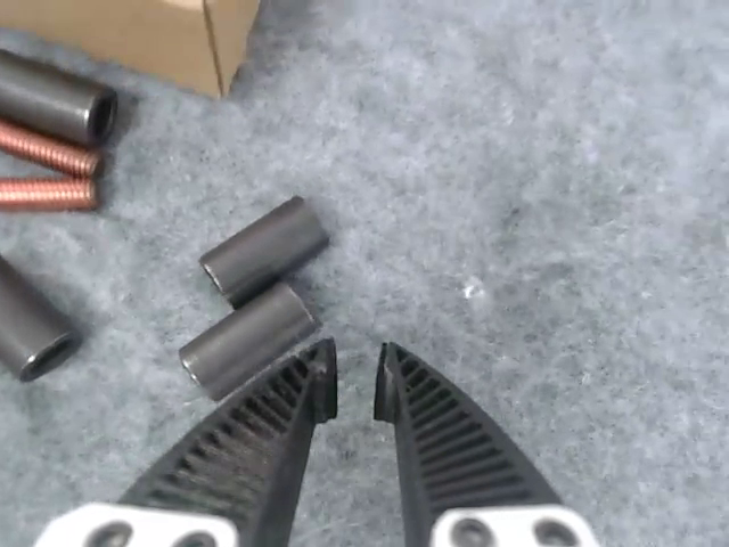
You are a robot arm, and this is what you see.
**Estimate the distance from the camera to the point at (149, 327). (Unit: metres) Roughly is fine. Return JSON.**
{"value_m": 0.15}

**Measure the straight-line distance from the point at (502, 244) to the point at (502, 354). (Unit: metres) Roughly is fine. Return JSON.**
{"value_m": 0.04}

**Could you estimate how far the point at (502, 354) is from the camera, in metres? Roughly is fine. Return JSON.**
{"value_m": 0.17}

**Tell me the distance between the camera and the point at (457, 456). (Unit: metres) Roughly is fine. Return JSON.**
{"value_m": 0.09}

